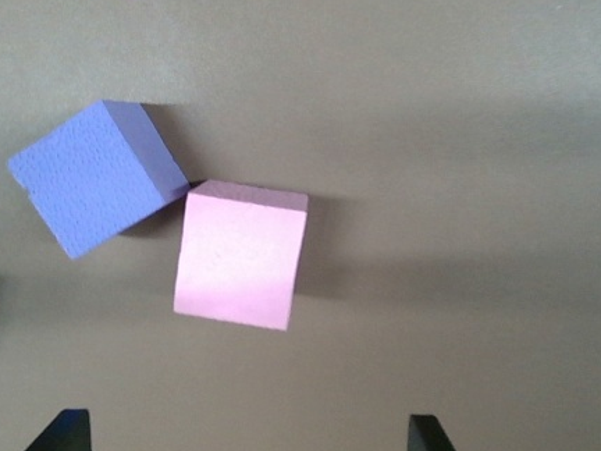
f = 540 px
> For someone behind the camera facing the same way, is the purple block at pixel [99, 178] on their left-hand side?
Yes.
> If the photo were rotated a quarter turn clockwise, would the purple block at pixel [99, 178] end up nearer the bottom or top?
Top.
